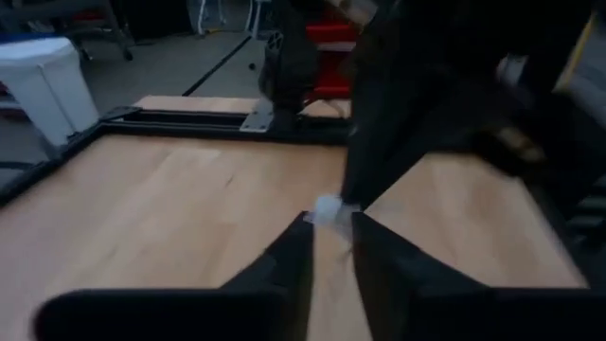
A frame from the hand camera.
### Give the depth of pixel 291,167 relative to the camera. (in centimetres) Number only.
48.0

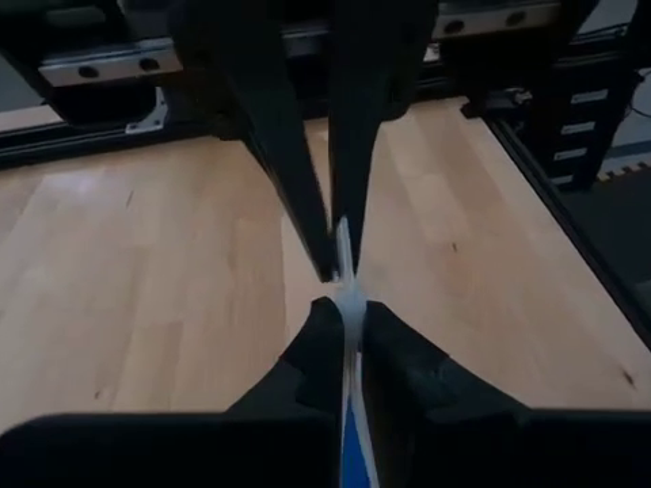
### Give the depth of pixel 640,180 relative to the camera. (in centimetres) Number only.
154.4

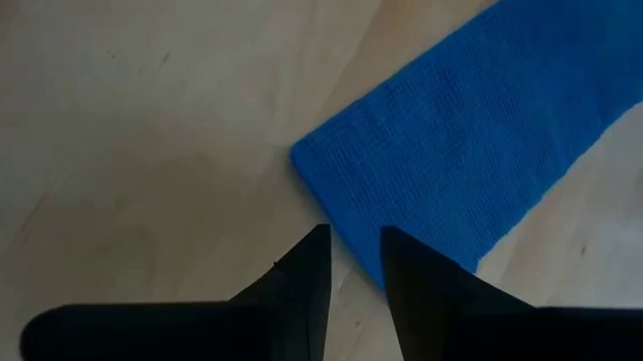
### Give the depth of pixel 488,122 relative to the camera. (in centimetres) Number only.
15.8

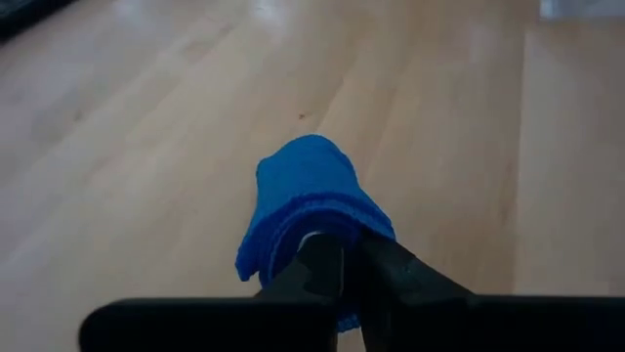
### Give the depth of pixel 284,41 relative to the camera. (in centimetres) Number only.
29.4

